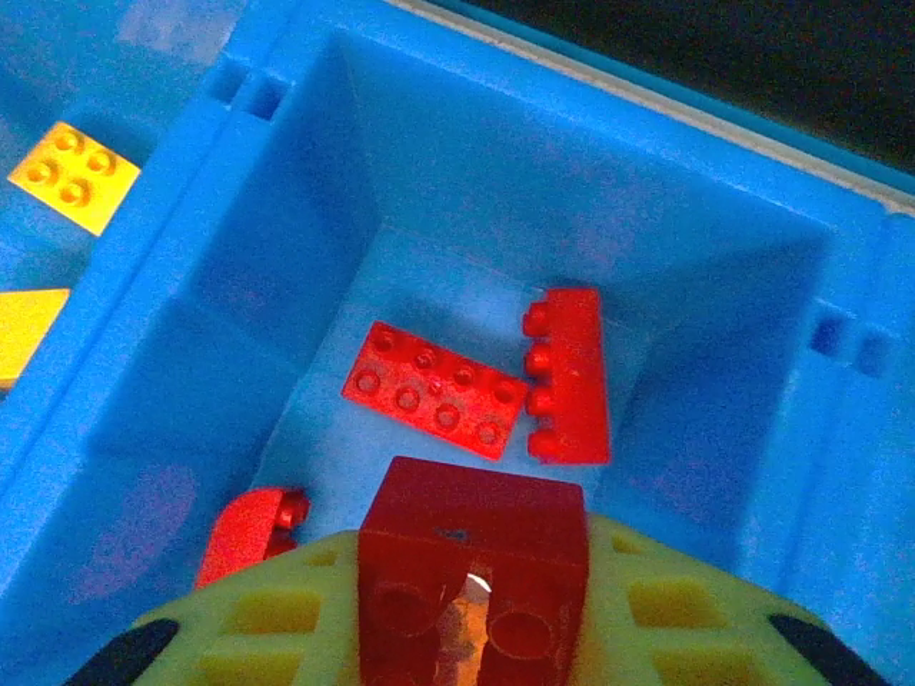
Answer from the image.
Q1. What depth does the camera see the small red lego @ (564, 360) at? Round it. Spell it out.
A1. twenty centimetres

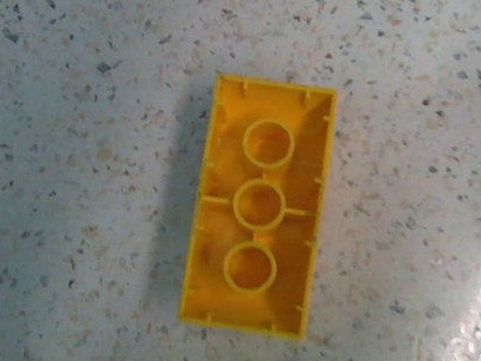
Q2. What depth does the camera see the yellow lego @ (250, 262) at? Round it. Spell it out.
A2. twelve centimetres

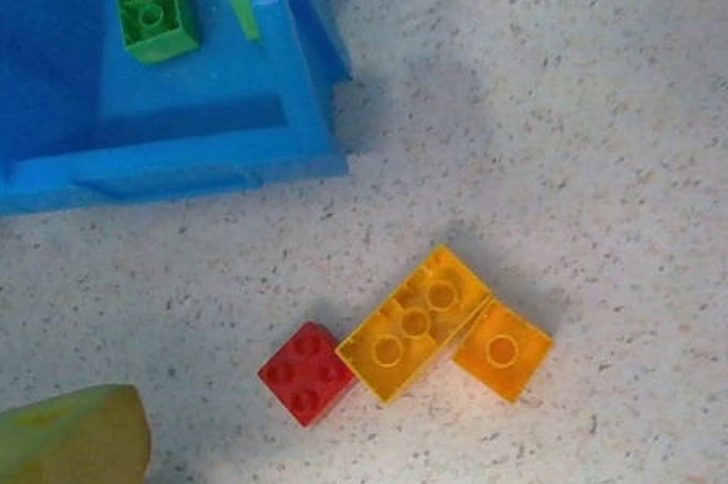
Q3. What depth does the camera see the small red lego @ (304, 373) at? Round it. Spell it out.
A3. twenty-seven centimetres

